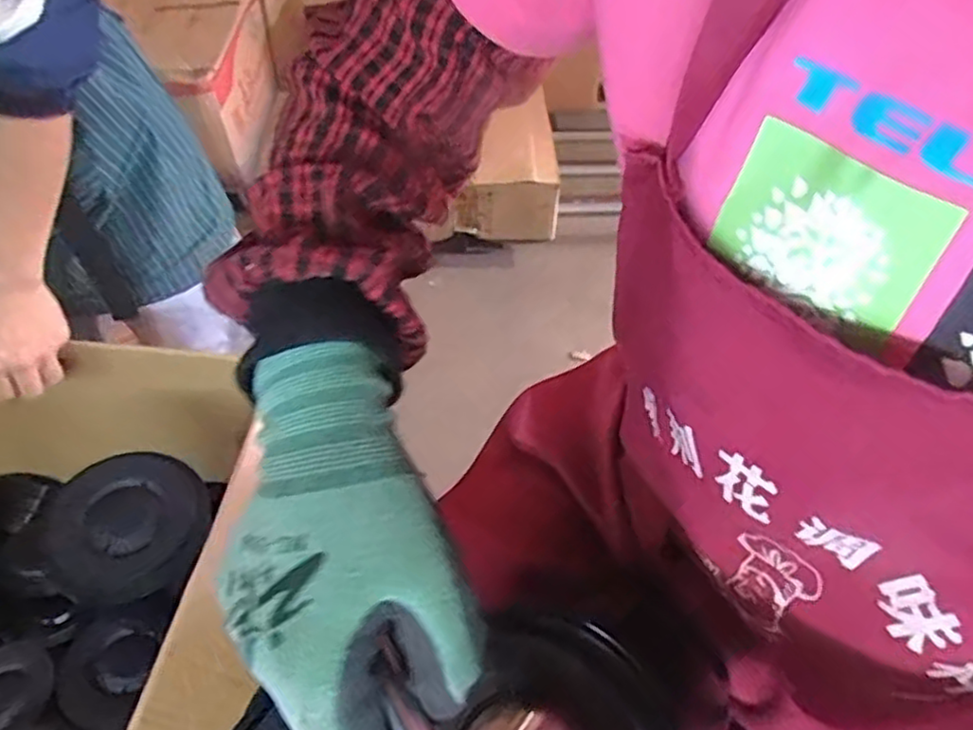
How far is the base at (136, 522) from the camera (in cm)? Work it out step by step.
Edges: (40, 522), (211, 522)
Real span ≈ 14.4 cm
Span in pixels = 211 − 40 = 171 px
Focal length ≈ 700 px
Distance from the camera = focal length × real span / span in pixels = 700 × 14.4 / 171 = 58.9 cm
